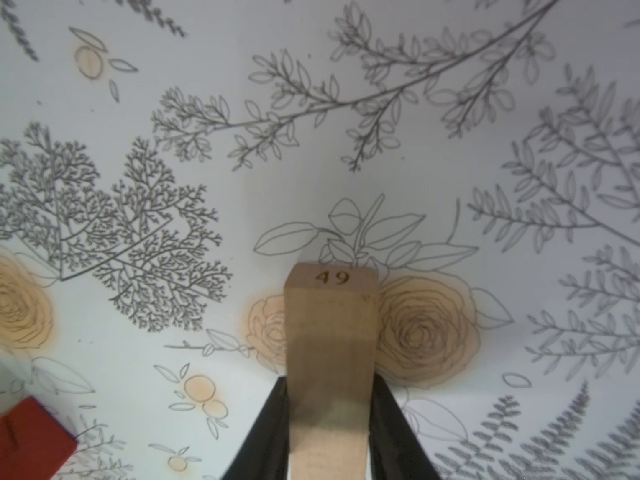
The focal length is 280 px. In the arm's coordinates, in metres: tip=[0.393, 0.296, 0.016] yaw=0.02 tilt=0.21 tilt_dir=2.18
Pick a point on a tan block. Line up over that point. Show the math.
Tan block: pixel (330, 325)
Going straight down, the gripper lands at: (327, 391)
Error right in the image ≈ 0.002 m
Error up in the image ≈ 0.031 m
Image right, in the arm's axes = (cos(yaw), sin(yaw)) = (cos(0.02), sin(0.02)) = (1.000, 0.020)
Image up, in the arm's axes = (-sin(yaw), cos(yaw)) = (-0.020, 1.000)
Move = error right × image right + error up × image up = 0.002 × (1.000, 0.020) + 0.031 × (-0.020, 1.000) = (0.001, 0.031) m
New position = tip + move = (0.393, 0.296) + (0.001, 0.031) = (0.394, 0.327) m
Length of the move = √(0.001² + 0.031²) = 0.031 m
Lined up before moving (within 0.02 m)? 0.031 ≥ 0.02, so no
